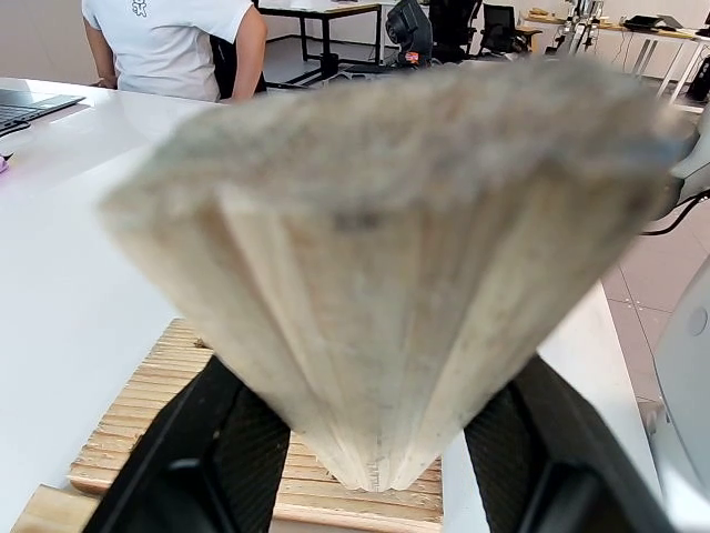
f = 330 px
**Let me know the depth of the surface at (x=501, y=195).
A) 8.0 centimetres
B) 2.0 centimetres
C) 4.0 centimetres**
C

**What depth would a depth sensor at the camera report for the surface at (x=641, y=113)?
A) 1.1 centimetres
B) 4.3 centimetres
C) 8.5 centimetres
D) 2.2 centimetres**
B

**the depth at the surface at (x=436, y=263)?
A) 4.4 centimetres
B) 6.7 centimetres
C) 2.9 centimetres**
A

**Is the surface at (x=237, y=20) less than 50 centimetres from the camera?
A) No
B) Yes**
A

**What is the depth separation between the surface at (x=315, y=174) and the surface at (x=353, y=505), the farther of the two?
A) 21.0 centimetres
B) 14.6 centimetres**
B

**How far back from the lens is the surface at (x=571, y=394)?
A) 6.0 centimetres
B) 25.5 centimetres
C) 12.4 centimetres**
A

